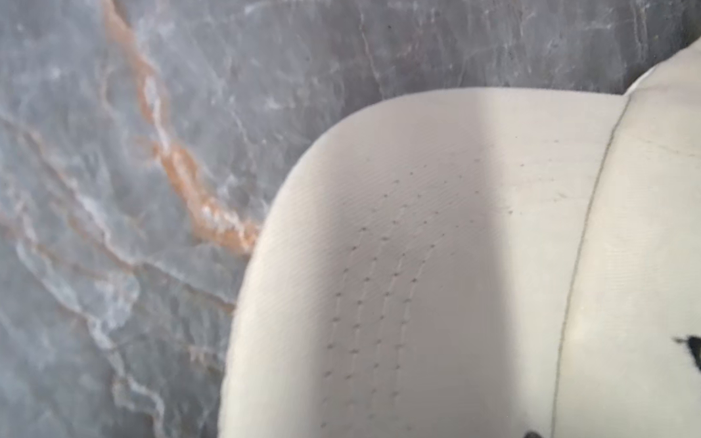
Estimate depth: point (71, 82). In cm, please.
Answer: 9 cm.
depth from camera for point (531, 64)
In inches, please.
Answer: 6 in.
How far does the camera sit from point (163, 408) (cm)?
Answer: 9 cm.
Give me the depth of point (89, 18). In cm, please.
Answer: 9 cm.
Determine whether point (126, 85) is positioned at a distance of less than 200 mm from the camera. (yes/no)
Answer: Yes.
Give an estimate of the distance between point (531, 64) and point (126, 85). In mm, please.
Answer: 117 mm.
